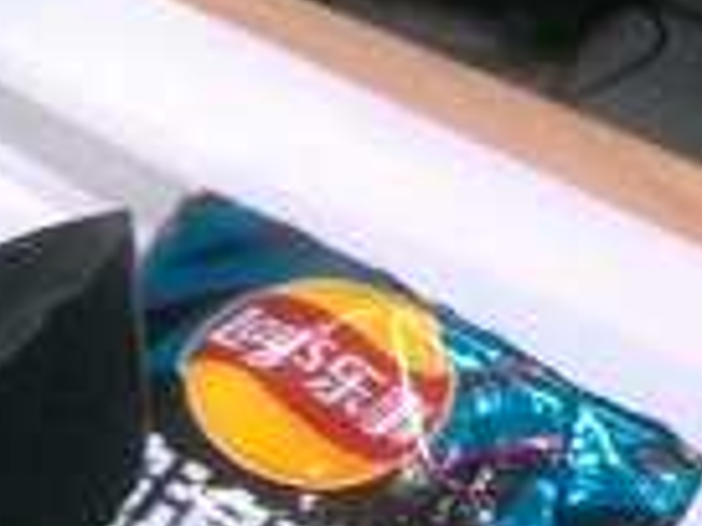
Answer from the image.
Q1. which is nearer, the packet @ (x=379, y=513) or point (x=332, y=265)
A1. I'd say the packet @ (x=379, y=513).

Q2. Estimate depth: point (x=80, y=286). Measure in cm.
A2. The camera is 8.6 cm from point (x=80, y=286).

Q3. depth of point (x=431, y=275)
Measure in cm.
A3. About 43.7 cm from the camera.

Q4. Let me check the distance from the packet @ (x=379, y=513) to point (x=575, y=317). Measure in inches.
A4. About 7.8 in.

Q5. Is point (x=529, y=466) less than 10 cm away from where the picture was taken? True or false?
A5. False

